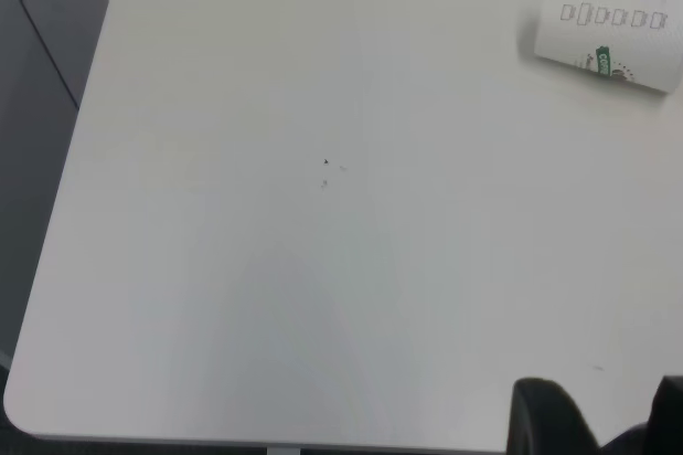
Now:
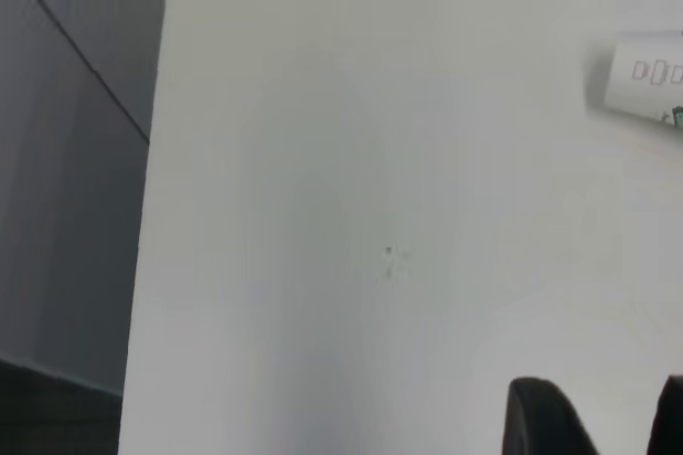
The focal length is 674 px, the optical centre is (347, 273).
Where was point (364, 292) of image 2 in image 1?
[298, 199]
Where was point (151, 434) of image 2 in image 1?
[58, 321]
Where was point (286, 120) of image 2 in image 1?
[233, 46]
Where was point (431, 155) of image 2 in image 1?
[372, 85]
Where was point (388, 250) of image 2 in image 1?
[325, 163]
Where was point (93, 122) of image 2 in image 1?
[36, 91]
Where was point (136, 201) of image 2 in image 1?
hidden
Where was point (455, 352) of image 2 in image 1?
[384, 257]
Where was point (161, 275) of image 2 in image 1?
[89, 173]
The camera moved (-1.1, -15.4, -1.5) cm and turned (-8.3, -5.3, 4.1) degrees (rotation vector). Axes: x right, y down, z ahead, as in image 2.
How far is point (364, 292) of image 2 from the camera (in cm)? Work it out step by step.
Match in image 1: (298, 199)
Lens distortion: small
Corrected for the turn = (298, 199) rotated by (8.3, 5.3, -4.1) degrees = (351, 100)
Disparity in y = 100 - 292 = -192 px
Pixels from centre = 100 - 273 = -173 px
Depth = (focal length * move down - pixels from centre * move ahead) / disparity = (674 * (-15.4) - (-173) * (-1.5)) / (-192) = (-10379.6 - 259.5) / (-192) = -10639.1 / (-192) = 55.4 cm
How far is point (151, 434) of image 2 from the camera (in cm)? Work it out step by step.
Match in image 1: (58, 321)
Lens distortion: small
Corrected for the turn = (58, 321) rotated by (8.3, 5.3, -4.1) degrees = (130, 241)
Disparity in y = 241 - 434 = -193 px
Pixels from centre = 241 - 273 = -32 px
Depth = (focal length * move down - pixels from centre * move ahead) / disparity = (674 * (-15.4) - (-32) * (-1.5)) / (-193) = (-10379.6 - 48) / (-193) = -10427.6 / (-193) = 54.0 cm
